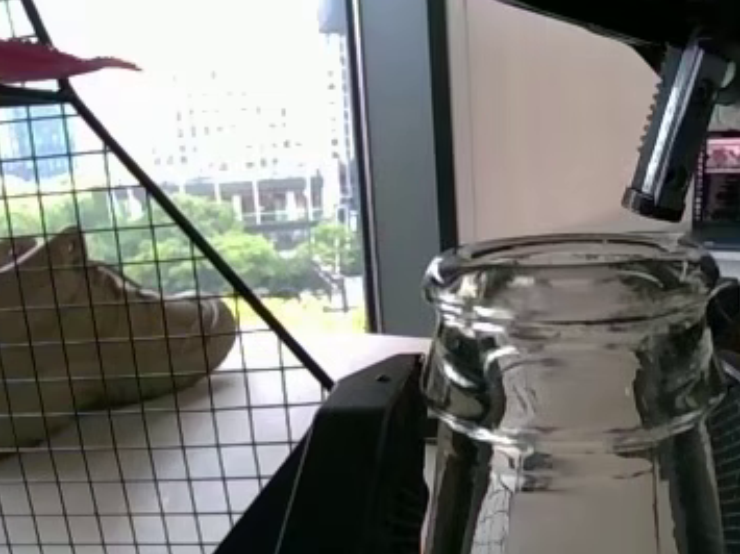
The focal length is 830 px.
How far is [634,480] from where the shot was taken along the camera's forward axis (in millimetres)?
74

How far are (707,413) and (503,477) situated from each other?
0.021 m

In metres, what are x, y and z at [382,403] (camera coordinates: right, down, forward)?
(0.001, 0.013, 0.083)

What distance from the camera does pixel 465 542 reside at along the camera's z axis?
0.259ft

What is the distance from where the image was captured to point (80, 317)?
0.597 meters

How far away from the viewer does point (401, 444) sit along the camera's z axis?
0.081 metres

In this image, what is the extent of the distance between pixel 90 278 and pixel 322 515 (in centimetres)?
56.3

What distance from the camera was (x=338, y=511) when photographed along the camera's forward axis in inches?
2.75

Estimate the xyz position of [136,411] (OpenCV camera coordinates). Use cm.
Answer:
(-15.5, 9.2, 57.7)

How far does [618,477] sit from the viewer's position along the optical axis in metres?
0.074

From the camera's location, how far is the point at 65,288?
1.933ft

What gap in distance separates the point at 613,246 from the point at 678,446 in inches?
0.89

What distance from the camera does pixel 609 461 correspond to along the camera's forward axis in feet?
0.244

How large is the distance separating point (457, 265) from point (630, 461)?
1.07 inches

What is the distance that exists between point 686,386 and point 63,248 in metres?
0.570

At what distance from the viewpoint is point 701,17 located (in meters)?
0.158

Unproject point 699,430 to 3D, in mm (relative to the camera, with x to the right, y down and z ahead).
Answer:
(32, 15, 76)
